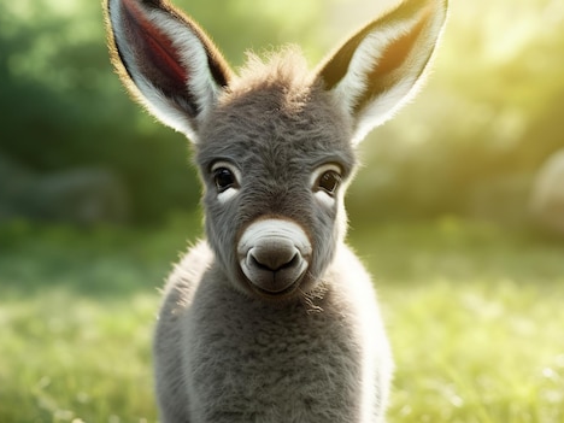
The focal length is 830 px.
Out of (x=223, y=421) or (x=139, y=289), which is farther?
(x=139, y=289)

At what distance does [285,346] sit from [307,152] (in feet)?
1.99

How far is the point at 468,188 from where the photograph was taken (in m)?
13.8

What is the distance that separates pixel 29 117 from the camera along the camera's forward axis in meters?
13.8

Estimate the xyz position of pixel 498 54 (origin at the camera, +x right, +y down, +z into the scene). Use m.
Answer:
(1.85, -1.34, 7.11)

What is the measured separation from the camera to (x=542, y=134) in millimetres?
13783

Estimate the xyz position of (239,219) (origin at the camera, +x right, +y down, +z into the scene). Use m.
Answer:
(-0.12, 0.02, 2.36)

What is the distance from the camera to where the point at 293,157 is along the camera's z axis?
7.86 feet

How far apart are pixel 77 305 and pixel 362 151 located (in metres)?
4.92

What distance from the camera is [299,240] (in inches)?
87.9

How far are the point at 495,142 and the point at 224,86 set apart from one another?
37.7 ft

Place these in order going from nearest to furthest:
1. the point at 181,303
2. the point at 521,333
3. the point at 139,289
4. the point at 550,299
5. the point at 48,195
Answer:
the point at 181,303, the point at 521,333, the point at 550,299, the point at 139,289, the point at 48,195

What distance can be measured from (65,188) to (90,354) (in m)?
9.05

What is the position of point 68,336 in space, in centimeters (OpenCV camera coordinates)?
(-153, 90, 594)

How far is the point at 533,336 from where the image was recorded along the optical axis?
5.41 m

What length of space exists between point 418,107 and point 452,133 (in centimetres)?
74

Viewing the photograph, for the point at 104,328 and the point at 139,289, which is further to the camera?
the point at 139,289

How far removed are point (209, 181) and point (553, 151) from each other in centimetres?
1231

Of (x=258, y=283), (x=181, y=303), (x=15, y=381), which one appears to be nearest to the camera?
(x=258, y=283)

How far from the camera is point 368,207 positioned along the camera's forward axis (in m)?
13.7

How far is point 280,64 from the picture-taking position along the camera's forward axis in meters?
2.71

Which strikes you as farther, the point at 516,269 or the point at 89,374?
the point at 516,269

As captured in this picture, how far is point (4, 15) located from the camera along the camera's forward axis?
13.7 meters
